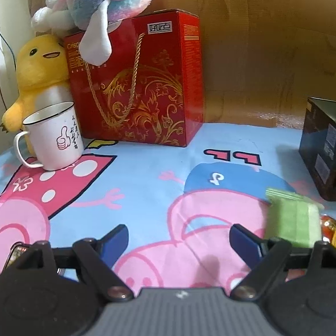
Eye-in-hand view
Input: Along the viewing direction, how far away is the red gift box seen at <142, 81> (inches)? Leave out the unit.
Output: 11.1
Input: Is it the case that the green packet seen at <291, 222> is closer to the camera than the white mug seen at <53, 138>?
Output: yep
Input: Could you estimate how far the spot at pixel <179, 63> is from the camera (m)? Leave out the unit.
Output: 0.253
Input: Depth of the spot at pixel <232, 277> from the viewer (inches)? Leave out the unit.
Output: 5.6
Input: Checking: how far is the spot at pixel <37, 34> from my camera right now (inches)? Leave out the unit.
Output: 11.2
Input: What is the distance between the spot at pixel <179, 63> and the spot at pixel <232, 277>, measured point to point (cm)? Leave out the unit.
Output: 24.8
